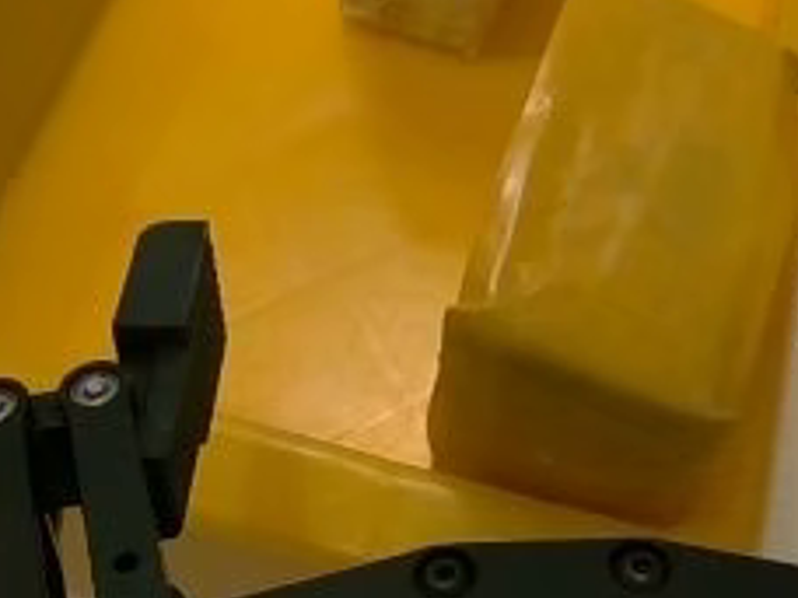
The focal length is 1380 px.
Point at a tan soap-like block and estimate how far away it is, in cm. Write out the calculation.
Pixel: (624, 197)
Endpoints: (555, 497), (730, 17)
Span in the image = √((730 − 555)² + (497 − 17)²) = 511 px
Actual span ≈ 7.3 cm
Depth = focal length × actual span / span in the image = 1380 × 7.3 / 511 = 19.7 cm
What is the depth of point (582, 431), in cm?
18.0
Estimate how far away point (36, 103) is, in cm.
31.2
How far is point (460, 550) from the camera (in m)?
0.12
